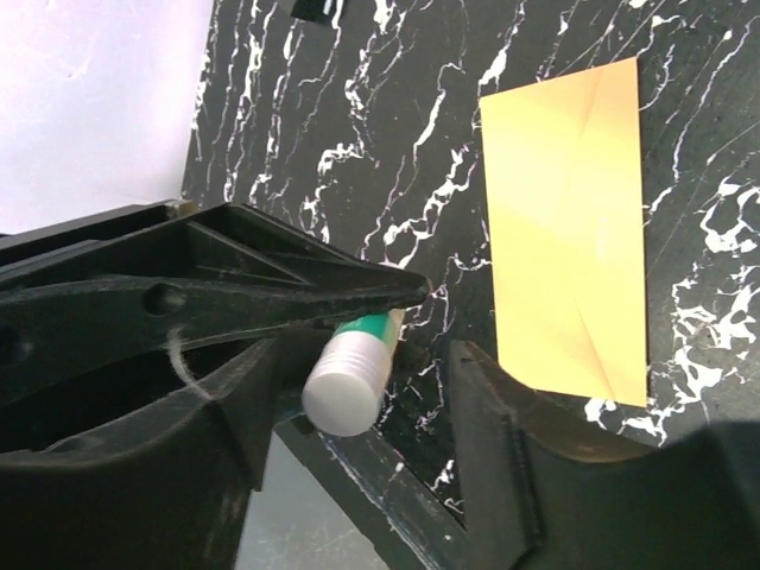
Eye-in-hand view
### What direction, left or right, puts the gripper in line with the envelope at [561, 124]?
right

### What side-to-side motion aligns the claw with the glue stick (cm)? Just the number. Use signs: + is right.
-0.4

### Looking down the gripper's axis, how far ahead of the tips is the envelope (cm)? Just the number.
22.3

